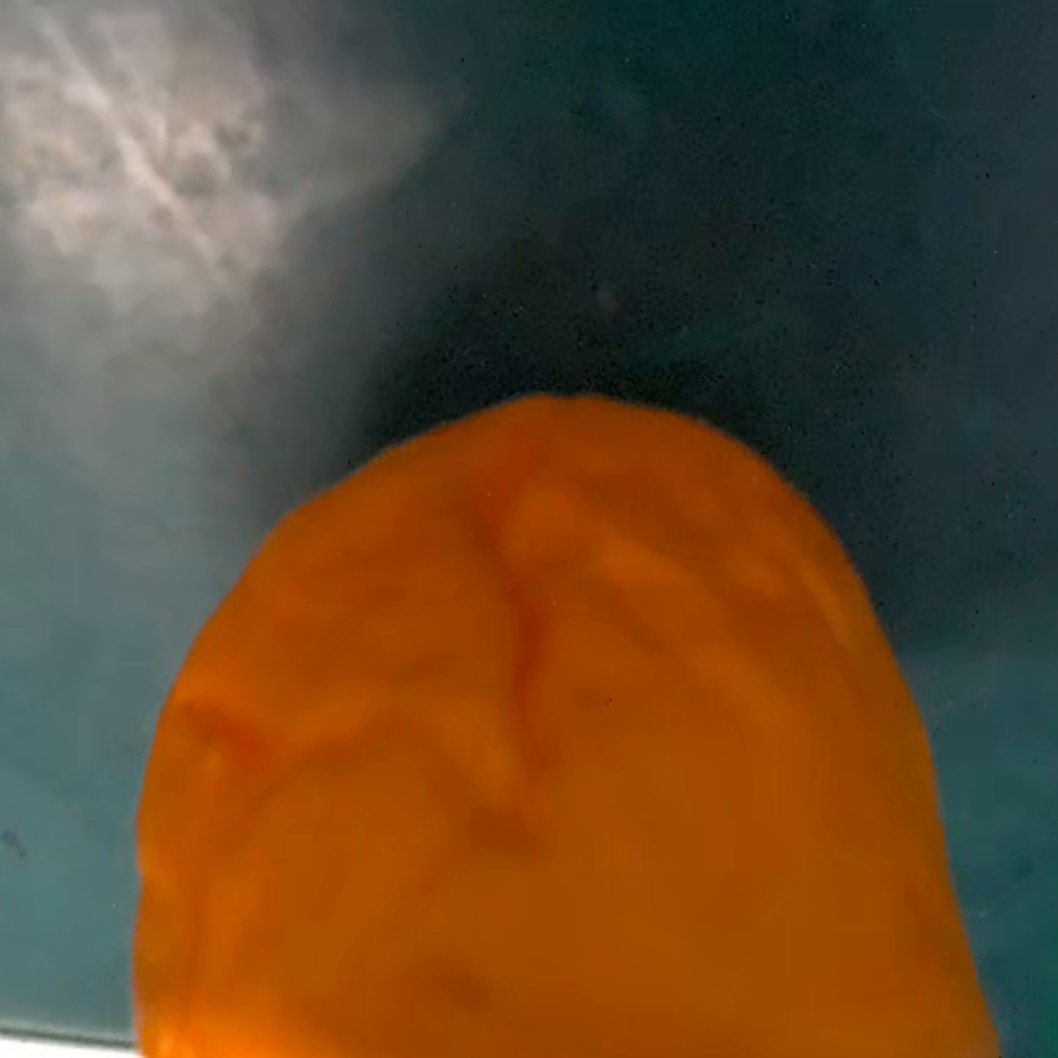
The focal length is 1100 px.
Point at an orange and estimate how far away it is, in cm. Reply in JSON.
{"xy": [563, 1009], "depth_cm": 6.4}
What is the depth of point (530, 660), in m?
0.073
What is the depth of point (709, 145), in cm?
8.5
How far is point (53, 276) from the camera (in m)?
0.097
